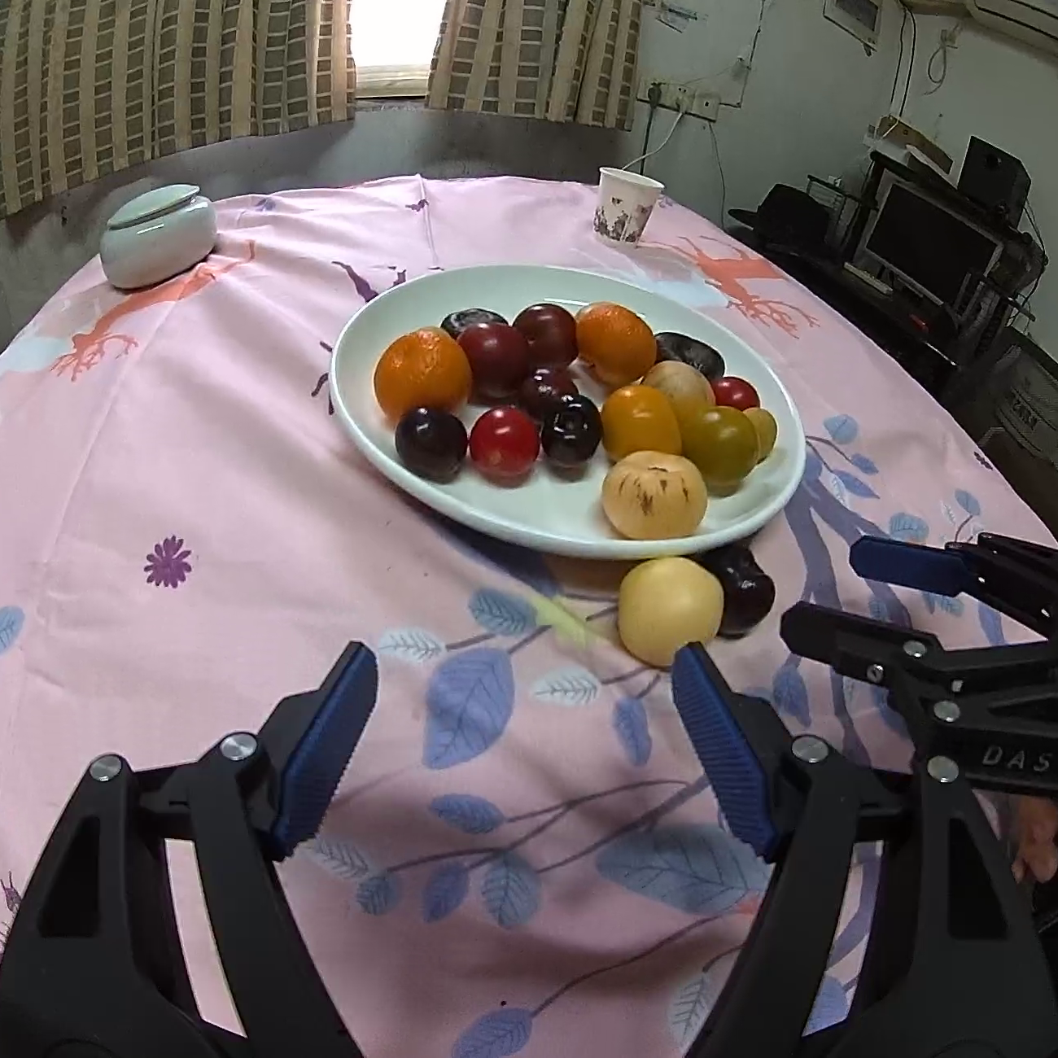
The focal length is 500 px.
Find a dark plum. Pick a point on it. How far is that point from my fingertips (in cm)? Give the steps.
Where the fingertips would meet: pixel (521, 647), depth ≈ 13.1 cm
Dark plum: pixel (430, 435), depth ≈ 20.1 cm
Forward = object depth − fingertip depth = 20.1 − 13.1 = 7.0 cm
Right of the fingertips ≈ -3.8 cm
Down from the fingertips ≈ -6.8 cm
Distance = √(forward² + right² + down²) = √(7.0² + (-3.8)² + (-6.8)²) = 10.5 cm
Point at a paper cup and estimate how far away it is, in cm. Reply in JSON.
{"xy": [628, 196], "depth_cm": 43.7}
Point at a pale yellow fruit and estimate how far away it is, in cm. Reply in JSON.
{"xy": [669, 601], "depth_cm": 16.1}
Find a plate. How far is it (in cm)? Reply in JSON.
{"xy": [552, 512], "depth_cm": 21.4}
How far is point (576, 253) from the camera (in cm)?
45.1
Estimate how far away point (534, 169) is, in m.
1.008
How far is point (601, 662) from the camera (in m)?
0.169
